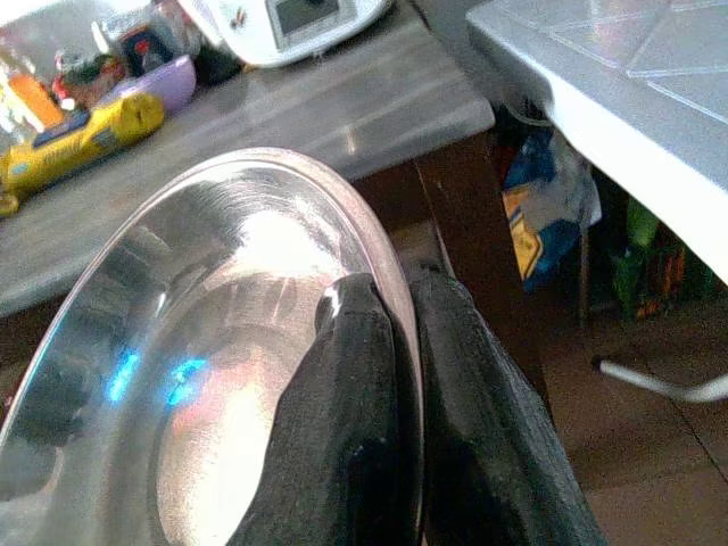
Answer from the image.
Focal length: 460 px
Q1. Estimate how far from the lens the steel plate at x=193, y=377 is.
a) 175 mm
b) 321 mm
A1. a

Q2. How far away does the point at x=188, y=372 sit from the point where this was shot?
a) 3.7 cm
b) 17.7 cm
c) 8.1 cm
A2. b

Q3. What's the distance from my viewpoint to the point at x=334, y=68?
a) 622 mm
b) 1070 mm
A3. a

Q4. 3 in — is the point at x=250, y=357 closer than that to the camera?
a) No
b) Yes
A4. a

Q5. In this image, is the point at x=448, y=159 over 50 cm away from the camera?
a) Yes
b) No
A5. b

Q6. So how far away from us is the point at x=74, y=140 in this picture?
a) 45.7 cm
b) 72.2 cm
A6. b

